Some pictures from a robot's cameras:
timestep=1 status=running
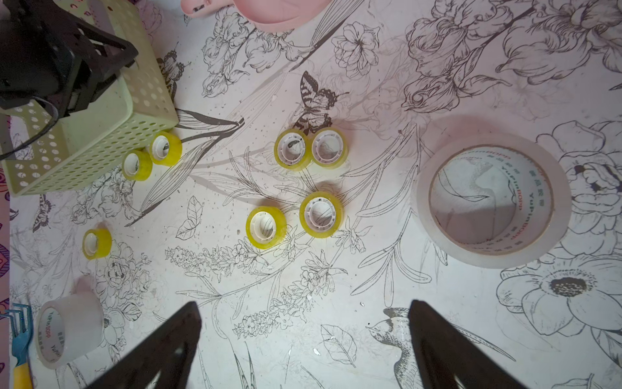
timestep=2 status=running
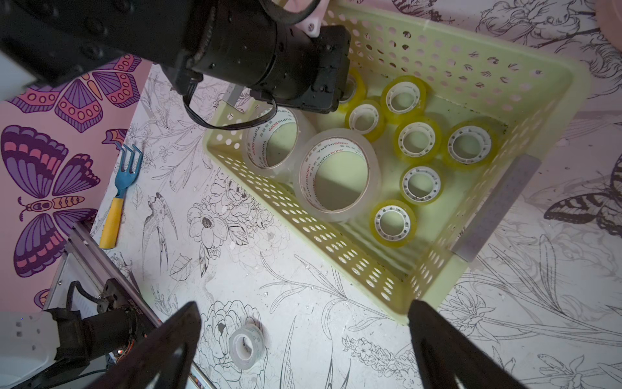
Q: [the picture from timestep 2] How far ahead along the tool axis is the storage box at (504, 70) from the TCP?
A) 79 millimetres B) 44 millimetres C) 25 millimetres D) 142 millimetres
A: D)
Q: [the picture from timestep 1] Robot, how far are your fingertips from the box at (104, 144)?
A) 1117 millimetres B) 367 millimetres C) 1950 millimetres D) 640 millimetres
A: B)
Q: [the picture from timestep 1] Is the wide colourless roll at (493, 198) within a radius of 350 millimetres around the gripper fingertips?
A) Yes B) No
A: A)
